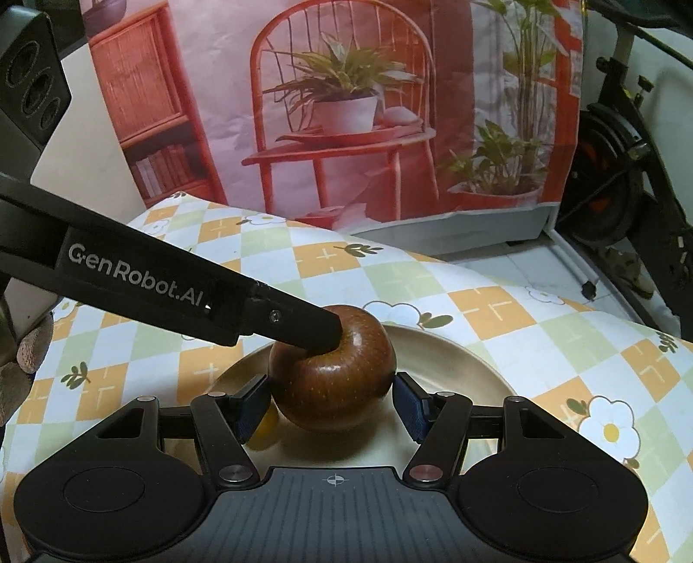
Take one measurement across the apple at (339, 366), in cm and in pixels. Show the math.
True size: about 5.6 cm
Edges: (280, 410), (386, 333)
Size in the image = sqrt((386 - 280)^2 + (410 - 333)^2) = 131 px
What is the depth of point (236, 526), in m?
0.042
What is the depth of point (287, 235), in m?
0.345
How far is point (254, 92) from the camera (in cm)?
56.7
